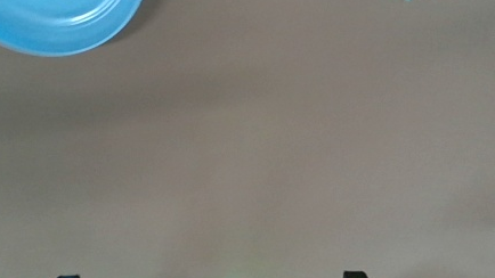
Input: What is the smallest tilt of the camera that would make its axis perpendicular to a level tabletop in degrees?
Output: 33
